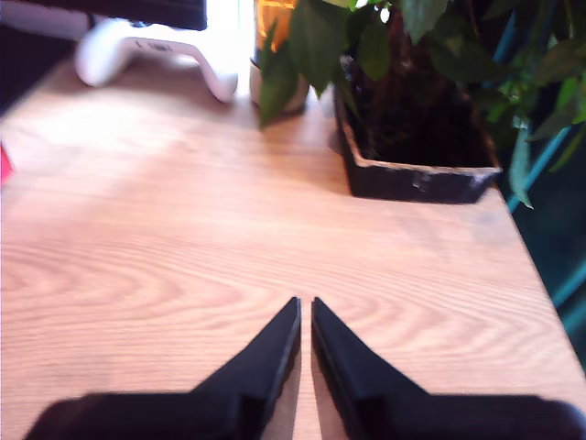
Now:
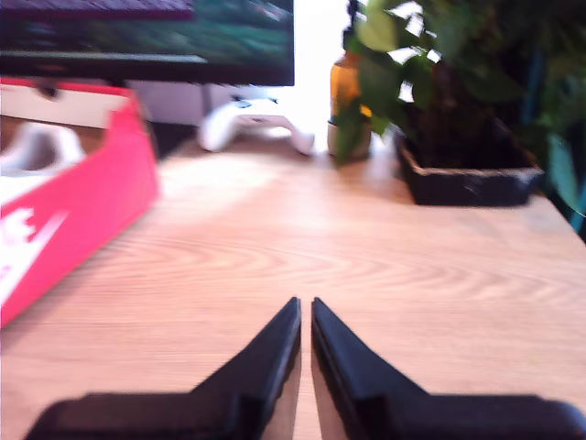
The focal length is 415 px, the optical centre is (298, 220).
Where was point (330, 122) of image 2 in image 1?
[254, 62]
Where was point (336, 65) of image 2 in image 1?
out of view
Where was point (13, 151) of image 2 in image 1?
out of view
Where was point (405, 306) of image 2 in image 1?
hidden
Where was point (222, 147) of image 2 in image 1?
[108, 80]
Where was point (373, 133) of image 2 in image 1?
[310, 86]
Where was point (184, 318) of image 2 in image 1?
[34, 394]
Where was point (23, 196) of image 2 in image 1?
out of view
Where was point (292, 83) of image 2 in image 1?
[197, 25]
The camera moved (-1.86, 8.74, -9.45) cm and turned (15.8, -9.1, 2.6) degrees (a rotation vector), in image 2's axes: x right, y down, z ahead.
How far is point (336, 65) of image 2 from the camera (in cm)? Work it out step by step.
In image 1: out of view, so can't triangulate
Depth by eye ≈ 47.4 cm
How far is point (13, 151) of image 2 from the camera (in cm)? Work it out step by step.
In image 1: out of view, so can't triangulate
Depth by eye ≈ 35.5 cm
